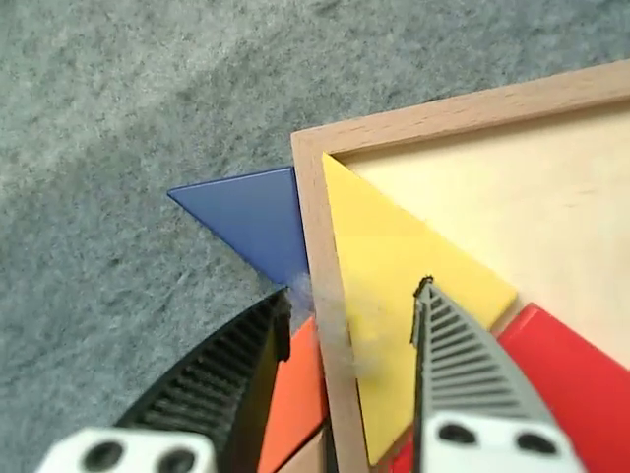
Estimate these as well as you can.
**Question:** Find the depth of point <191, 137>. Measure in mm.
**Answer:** Looks like 162 millimeters.

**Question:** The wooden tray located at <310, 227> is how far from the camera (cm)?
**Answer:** Somewhere near 13.9 centimeters.

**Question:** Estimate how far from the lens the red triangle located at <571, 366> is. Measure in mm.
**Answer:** About 119 millimeters from the camera.

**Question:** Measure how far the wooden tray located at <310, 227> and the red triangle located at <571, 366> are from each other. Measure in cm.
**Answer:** approx 8.2 centimeters

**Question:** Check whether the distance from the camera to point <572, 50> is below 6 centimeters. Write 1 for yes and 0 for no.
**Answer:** 0

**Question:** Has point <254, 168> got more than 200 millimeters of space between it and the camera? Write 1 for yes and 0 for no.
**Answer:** 0

